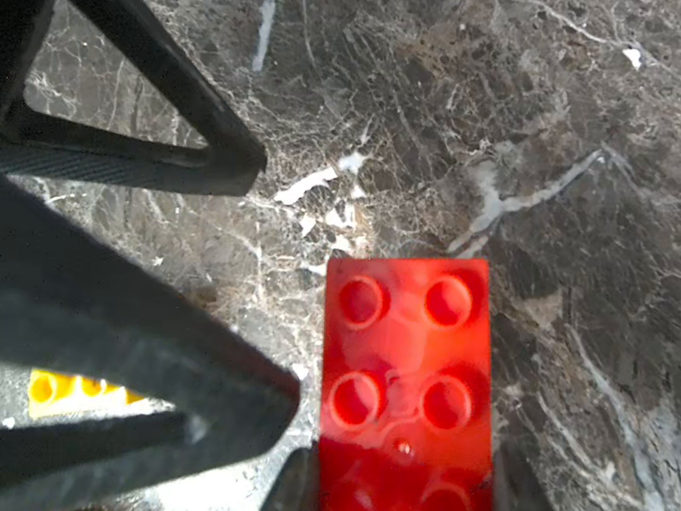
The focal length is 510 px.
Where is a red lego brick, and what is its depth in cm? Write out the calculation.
Location: (405, 448)
Endpoints: (320, 439), (490, 442)
Span in the image = sqrt((490 - 320)^2 + (442 - 439)^2) = 170 px
Physical span: about 3.0 cm
Depth = focal length * physical span / span in the image = 510 * 3.0 / 170 = 9.0 cm
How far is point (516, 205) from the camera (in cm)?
19.7
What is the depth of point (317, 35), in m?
0.218
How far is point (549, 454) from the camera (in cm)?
17.9
